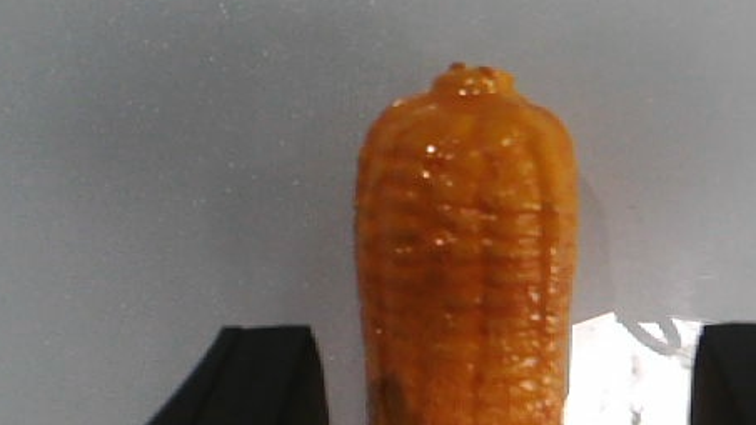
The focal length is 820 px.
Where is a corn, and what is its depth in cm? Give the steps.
Position in the image: (468, 179)
Edges: (364, 324), (568, 324)
Size in the image = 568 - 364 = 204 px
Physical size ~ 3.5 cm
Depth = focal length * physical size / size in the image = 820 * 3.5 / 204 = 14.1 cm
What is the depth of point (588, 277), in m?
0.187
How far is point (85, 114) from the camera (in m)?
0.187
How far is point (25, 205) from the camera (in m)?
0.189
